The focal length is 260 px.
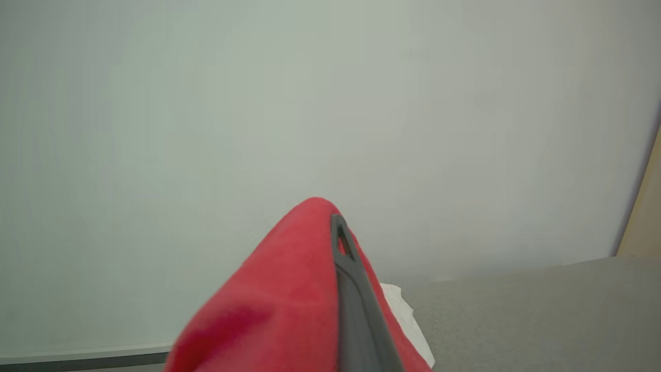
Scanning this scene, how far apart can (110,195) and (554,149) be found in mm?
1175

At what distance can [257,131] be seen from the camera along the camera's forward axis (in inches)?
22.79

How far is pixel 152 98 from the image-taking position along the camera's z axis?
20.60 inches

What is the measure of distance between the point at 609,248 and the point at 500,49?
0.87m

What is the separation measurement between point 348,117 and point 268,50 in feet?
0.73

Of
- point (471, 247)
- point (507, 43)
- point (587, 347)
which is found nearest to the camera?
point (587, 347)

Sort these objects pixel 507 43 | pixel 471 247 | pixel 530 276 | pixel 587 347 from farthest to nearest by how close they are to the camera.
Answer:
pixel 471 247, pixel 507 43, pixel 530 276, pixel 587 347

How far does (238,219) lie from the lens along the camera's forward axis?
2.058ft

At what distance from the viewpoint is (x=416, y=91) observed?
0.61 m

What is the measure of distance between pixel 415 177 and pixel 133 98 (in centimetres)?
67.8

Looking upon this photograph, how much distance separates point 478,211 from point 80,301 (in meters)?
1.10

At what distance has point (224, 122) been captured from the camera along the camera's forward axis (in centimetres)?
56.2

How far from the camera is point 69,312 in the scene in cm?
61.5

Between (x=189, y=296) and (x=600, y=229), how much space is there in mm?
1352

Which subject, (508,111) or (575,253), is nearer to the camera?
(508,111)

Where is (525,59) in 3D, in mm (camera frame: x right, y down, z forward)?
(509, -381, 633)

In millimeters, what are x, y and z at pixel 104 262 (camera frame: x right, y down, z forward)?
(-548, 139, 598)

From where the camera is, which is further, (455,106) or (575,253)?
(575,253)

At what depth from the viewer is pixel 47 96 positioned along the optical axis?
1.593ft

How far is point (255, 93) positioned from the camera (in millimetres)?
556

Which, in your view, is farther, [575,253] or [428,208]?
[575,253]

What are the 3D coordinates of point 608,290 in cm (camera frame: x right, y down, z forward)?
(51.5, 15.7, 43.8)

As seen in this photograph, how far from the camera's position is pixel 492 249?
78.5 centimetres
